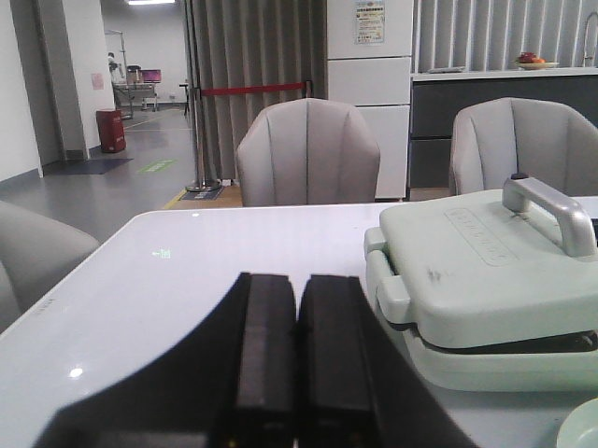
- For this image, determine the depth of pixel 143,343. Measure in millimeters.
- about 492 millimeters
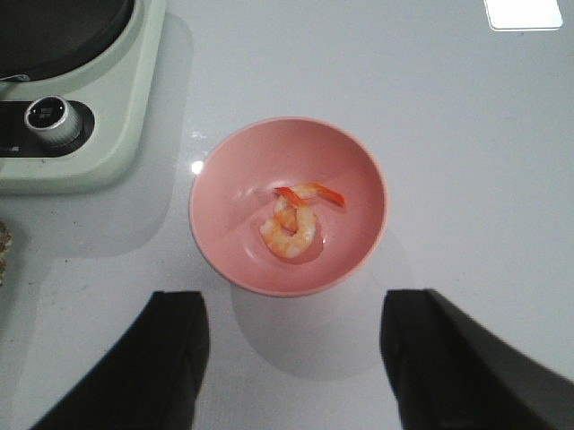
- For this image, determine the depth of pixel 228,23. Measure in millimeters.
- about 458 millimeters
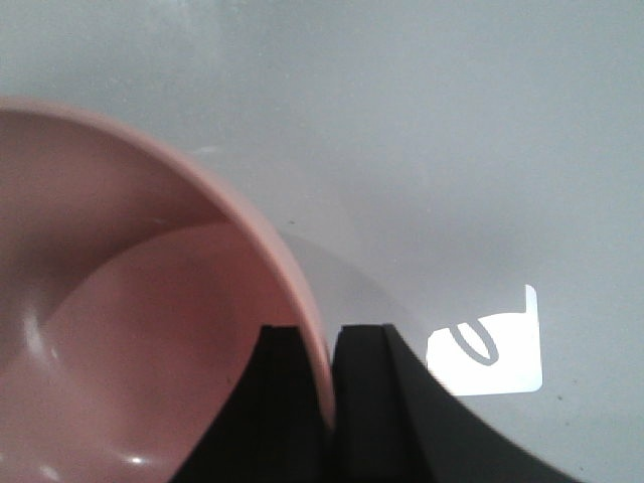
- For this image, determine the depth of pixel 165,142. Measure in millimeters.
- about 171 millimeters
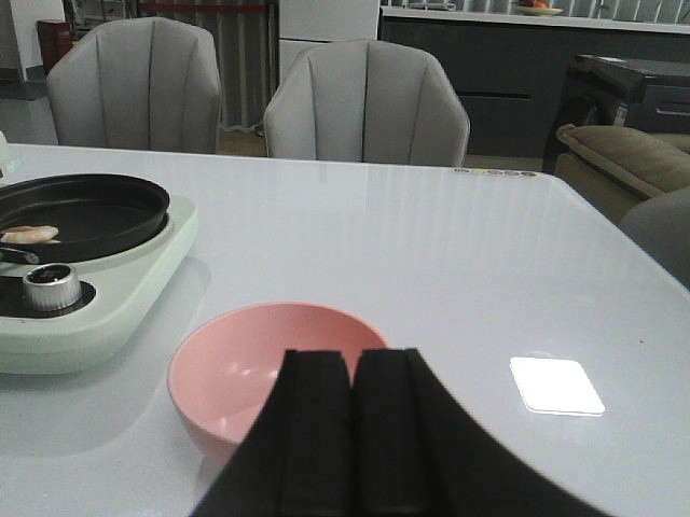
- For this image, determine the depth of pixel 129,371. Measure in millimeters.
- about 397 millimeters
